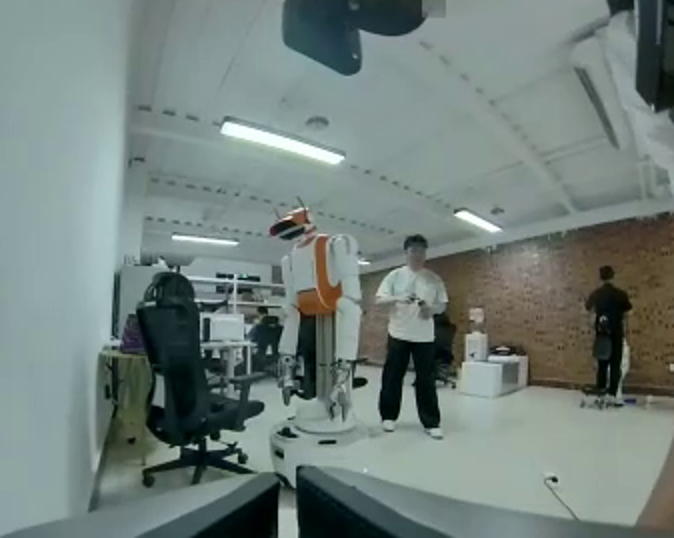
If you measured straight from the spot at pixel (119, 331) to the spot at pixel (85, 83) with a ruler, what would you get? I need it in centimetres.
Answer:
The distance is about 220 cm.
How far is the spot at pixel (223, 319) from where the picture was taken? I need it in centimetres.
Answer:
I'd say 236 cm.
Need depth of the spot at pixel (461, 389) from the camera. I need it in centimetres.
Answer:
That's 399 cm.
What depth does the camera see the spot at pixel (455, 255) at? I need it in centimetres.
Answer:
Around 560 cm.
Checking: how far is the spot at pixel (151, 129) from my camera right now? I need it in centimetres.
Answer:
Estimated at 238 cm.
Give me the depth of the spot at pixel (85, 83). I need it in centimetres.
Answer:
The camera is 71 cm from the spot at pixel (85, 83).
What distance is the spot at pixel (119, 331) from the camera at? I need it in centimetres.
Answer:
220 cm, roughly.
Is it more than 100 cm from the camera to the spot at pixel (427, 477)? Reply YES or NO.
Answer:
YES
